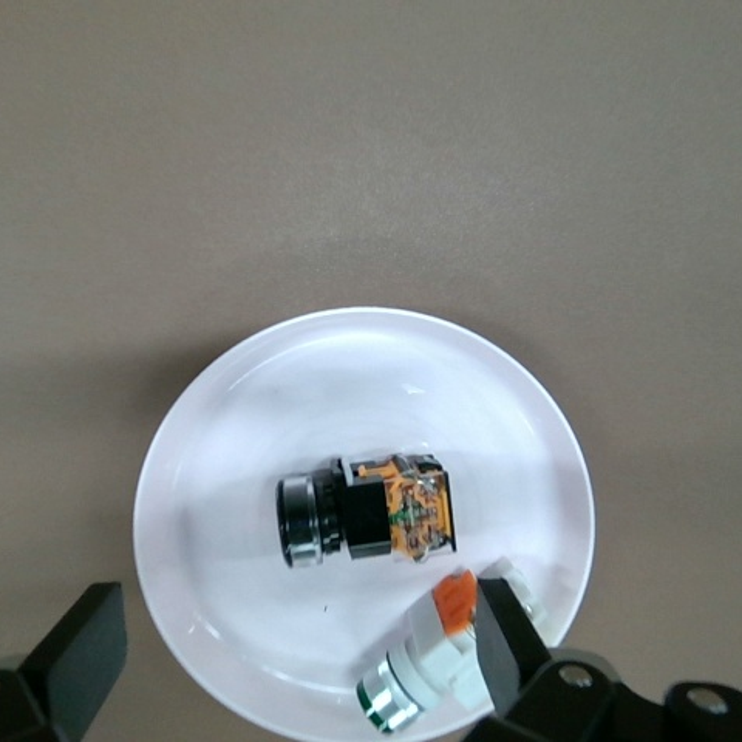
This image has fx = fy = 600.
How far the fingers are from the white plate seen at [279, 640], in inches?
4.5
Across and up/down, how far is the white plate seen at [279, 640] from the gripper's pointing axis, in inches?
left by 0.6 / down by 2.7
